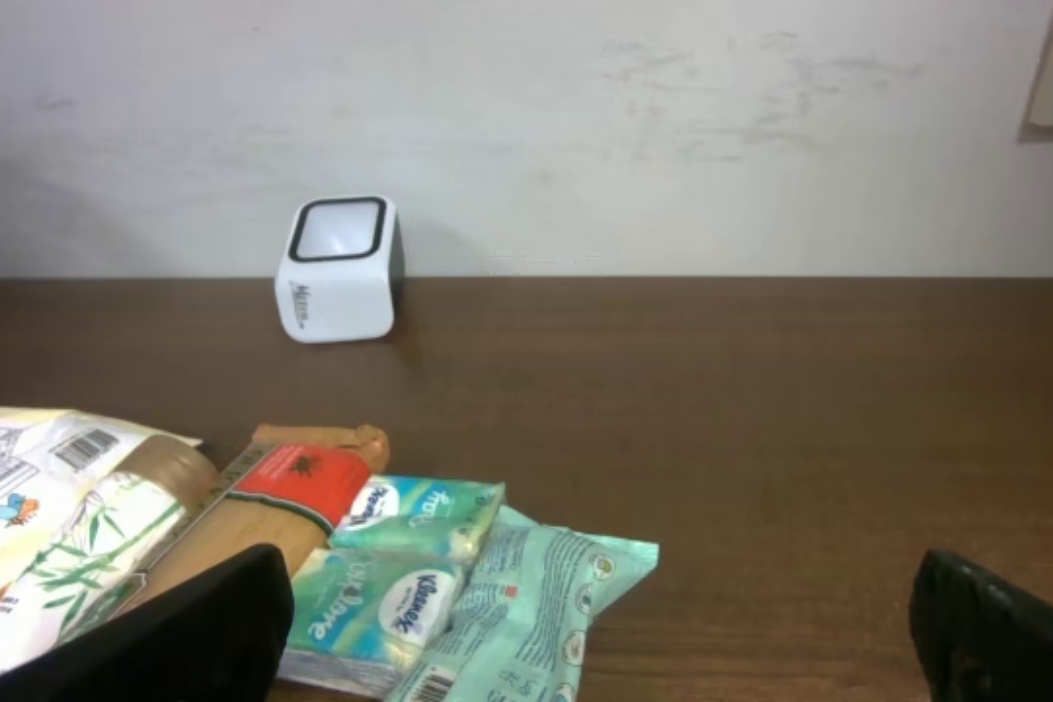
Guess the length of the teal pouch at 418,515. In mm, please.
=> 71 millimetres.
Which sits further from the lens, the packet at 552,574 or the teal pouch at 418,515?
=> The teal pouch.
